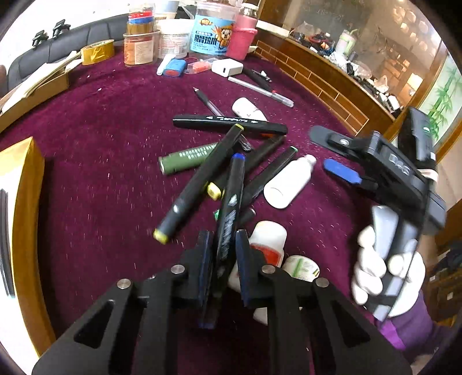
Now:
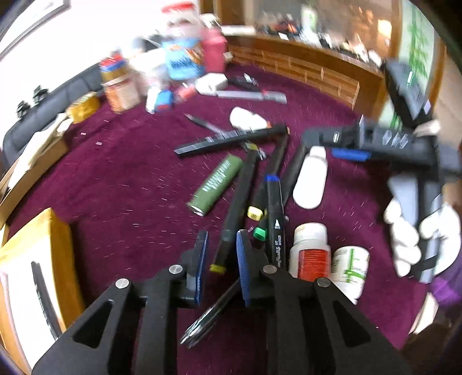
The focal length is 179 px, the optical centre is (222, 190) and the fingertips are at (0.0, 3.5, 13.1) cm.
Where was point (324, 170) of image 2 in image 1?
[306, 179]
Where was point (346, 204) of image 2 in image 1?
[317, 218]
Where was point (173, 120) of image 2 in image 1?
[178, 88]
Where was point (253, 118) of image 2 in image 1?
[255, 110]
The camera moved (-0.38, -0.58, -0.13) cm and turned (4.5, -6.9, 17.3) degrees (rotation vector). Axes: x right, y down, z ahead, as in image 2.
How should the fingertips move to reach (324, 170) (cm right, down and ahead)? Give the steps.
Match in image 1: (306, 179)
Lens distortion: too large to triangulate
Estimated depth ≈ 17.1 cm
Right of the camera ≈ 11.1 cm
Down from the camera ≈ -2.1 cm
From the fingertips = (right, down, depth) - fingertips = (11.1, -2.1, 17.1) - (0.0, 3.5, 13.1) = (11.1, -5.6, 4.0) cm
If I closed now, would that point be between the fingertips? no
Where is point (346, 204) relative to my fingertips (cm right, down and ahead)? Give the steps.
Match in image 1: (317, 218)
Lens distortion: too large to triangulate
Estimated depth ≈ 17.2 cm
Right of the camera ≈ 14.6 cm
Down from the camera ≈ 1.7 cm
From the fingertips = (right, down, depth) - fingertips = (14.6, 1.7, 17.2) - (0.0, 3.5, 13.1) = (14.6, -1.8, 4.1) cm
If I closed now, would that point be between the fingertips? no
